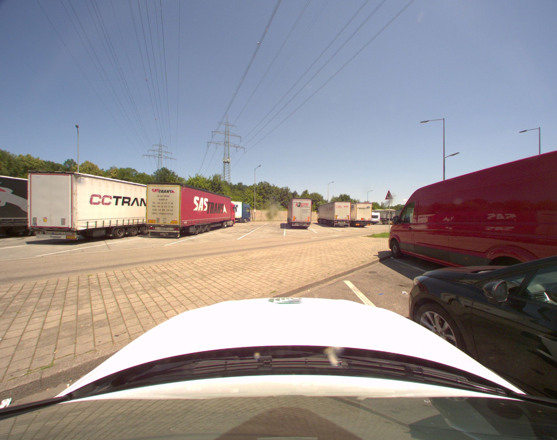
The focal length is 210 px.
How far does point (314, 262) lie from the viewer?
267 inches

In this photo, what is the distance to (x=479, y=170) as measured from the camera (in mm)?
4390

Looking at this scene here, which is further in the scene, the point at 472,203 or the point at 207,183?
the point at 207,183

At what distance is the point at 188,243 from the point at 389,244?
11.3 m

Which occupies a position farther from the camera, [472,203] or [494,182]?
[472,203]

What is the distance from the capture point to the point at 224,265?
20.4ft

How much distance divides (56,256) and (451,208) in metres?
14.5

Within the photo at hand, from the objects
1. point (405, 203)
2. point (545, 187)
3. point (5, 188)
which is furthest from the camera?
point (5, 188)

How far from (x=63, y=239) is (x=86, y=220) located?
1.42m

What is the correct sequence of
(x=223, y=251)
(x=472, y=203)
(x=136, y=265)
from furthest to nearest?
(x=223, y=251) → (x=136, y=265) → (x=472, y=203)

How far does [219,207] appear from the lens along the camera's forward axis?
23.7 m

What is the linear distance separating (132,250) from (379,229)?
961 inches

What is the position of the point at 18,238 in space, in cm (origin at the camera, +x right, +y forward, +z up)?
(-1744, 1376, -130)

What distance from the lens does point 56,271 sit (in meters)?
6.05

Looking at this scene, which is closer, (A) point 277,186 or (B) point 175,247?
(B) point 175,247

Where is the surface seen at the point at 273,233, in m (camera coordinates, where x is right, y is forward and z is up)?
(-0.91, 20.54, -1.45)

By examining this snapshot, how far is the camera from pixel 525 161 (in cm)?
349

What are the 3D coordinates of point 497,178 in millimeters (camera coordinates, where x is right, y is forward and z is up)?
(4102, 3976, 754)

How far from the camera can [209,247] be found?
10998mm

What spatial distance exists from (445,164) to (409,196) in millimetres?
21158

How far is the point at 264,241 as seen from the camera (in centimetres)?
1390

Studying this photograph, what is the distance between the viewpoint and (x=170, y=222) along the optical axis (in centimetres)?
1514

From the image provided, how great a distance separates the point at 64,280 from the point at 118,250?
6.66 meters
